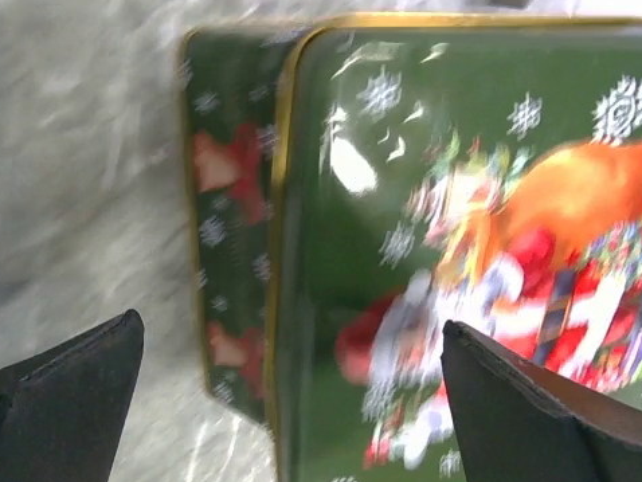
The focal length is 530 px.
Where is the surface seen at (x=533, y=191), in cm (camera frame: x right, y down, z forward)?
(5.9, -1.4, 14.7)

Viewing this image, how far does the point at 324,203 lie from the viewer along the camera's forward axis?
126 mm

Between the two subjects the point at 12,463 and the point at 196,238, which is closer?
the point at 12,463

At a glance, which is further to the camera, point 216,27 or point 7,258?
point 216,27

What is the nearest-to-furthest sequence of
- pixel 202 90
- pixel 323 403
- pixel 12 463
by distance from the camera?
1. pixel 12 463
2. pixel 323 403
3. pixel 202 90

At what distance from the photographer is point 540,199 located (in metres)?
0.149

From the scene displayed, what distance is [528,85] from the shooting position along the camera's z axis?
0.133 metres

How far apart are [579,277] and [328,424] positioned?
3.65 inches

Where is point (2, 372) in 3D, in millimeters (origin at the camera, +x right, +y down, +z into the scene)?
(-61, 25, 97)

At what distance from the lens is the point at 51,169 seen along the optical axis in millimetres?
159

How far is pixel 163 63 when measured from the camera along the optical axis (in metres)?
0.182

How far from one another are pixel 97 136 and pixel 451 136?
0.111 m

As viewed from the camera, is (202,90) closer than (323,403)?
No

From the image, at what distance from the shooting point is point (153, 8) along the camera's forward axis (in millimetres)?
174

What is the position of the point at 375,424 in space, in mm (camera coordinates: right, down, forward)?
(17, 58, 164)

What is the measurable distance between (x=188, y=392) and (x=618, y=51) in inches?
8.21

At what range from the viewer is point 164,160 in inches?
7.60

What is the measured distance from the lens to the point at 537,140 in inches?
5.54

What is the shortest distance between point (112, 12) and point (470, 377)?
0.148 metres

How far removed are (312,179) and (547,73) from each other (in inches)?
2.57

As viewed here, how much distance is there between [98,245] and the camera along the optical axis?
0.180m

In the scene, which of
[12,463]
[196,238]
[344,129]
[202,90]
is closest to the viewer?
[12,463]

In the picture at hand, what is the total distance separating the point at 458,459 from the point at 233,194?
0.125 metres
